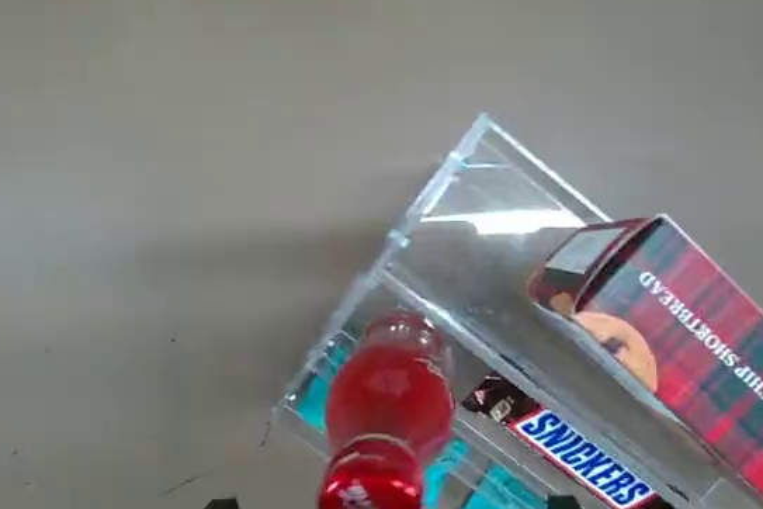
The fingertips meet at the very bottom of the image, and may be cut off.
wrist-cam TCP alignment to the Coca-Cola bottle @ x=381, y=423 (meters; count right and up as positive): -0.007, +0.014
